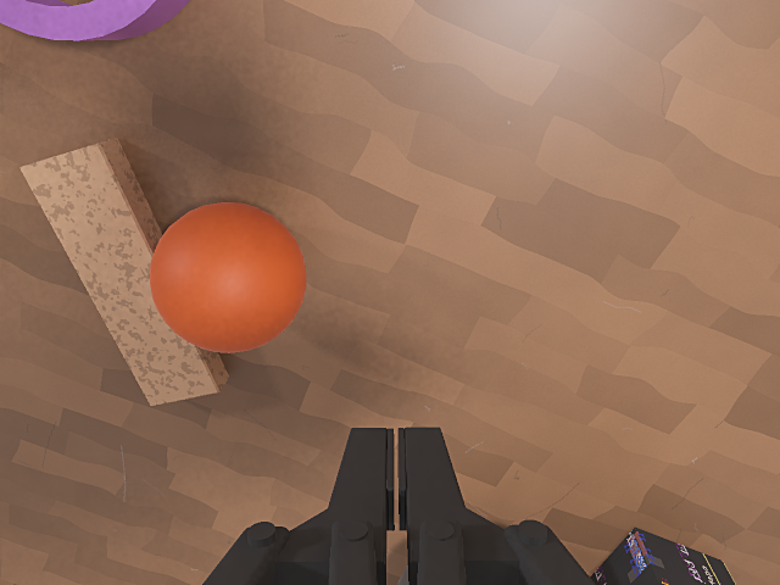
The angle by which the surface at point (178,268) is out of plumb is 55°.
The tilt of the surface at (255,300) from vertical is 53°.
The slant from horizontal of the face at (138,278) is 0°.
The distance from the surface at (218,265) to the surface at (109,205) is 68 mm.
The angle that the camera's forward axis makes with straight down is 25°.
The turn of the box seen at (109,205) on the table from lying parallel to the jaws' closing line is 75°.
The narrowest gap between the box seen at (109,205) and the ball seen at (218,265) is 9 mm.
